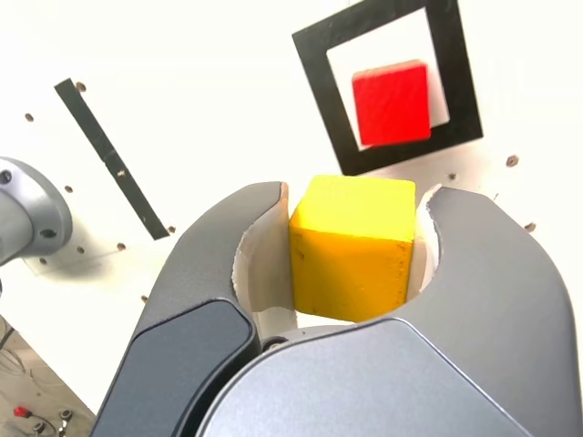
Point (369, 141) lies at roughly 21.5 centimeters from the camera.
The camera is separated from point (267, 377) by 5.6 centimeters.
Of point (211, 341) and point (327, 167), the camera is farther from point (327, 167).
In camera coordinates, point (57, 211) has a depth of 32.9 centimeters.
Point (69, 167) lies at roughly 31.5 centimeters from the camera.
